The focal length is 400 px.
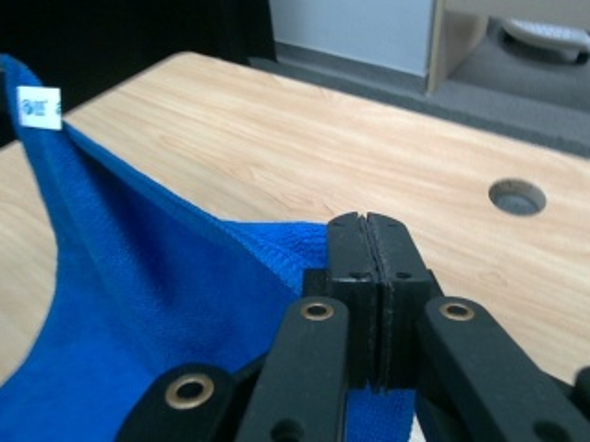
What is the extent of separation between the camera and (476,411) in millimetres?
49

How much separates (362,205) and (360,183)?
0.031m

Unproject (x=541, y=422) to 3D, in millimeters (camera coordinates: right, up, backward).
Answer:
(29, -24, -45)

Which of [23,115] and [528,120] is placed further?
[528,120]

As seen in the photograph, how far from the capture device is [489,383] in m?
0.051

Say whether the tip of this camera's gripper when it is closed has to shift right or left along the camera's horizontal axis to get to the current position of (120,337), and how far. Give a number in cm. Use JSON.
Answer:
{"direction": "left", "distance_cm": 14.2}

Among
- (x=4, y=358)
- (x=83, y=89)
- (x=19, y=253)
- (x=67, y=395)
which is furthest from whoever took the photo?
(x=83, y=89)

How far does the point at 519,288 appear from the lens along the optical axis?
0.289 m

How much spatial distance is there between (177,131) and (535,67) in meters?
1.657

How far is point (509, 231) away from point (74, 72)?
159.6cm

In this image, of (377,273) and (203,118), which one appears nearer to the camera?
(377,273)

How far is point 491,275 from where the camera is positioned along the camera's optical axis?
0.300 m

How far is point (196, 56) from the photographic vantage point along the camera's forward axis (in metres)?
0.641

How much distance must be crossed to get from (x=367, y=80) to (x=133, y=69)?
950 mm

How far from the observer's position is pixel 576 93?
1.417 meters

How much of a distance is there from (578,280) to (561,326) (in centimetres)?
4.6

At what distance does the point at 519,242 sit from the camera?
317mm

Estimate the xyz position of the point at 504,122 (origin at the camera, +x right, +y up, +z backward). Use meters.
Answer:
(0.742, 0.350, -1.359)

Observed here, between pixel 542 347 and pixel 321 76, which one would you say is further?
pixel 321 76

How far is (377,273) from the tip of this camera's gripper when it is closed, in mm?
29

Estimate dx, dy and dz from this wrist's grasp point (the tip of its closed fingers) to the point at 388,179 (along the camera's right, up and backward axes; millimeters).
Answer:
(74, 47, -279)

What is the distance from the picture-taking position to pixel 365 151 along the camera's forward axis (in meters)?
0.423

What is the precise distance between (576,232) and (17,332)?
0.457 meters

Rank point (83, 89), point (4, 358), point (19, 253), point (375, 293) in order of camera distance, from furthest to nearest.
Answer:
point (83, 89) > point (19, 253) > point (4, 358) > point (375, 293)

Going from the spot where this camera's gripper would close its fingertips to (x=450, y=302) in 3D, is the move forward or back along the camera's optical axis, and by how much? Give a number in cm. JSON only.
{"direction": "back", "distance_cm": 4.0}

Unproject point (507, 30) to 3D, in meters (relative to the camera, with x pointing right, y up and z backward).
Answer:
(0.927, 0.831, -1.661)

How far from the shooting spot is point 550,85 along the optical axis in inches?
57.83
